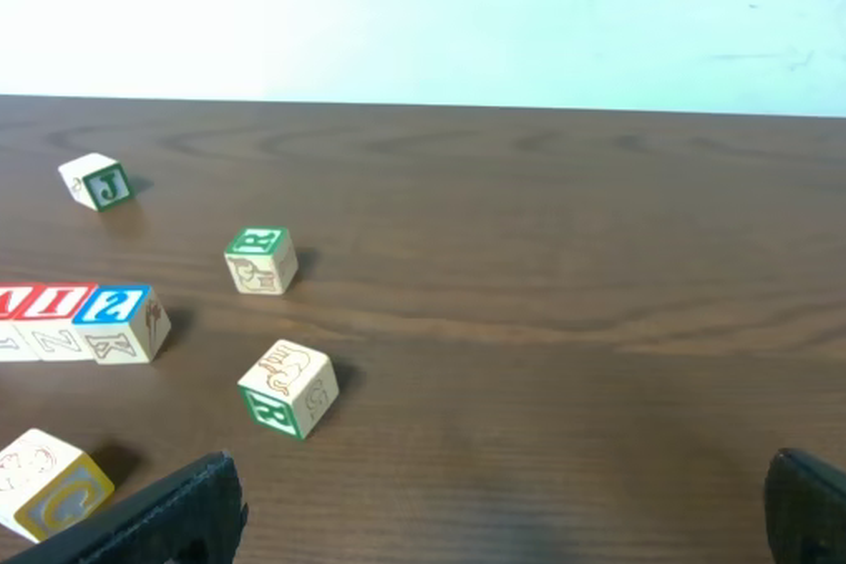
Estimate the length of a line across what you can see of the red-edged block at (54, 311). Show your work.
Physical size: about 4.0 cm
Edges: (51, 358), (56, 284)
Size in the image = sqrt((56 - 51)^2 + (358 - 284)^2) = 74 px
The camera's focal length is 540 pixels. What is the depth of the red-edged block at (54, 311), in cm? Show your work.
Distance from the camera = focal length * physical size / size in the image = 540 * 4.0 / 74 = 29.2 cm
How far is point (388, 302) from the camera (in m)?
0.327
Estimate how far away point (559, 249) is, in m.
0.371
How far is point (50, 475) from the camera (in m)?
0.205
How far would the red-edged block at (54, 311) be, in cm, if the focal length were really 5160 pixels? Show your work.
Distance from the camera = focal length * physical size / size in the image = 5160 * 4.0 / 74 = 278.9 cm
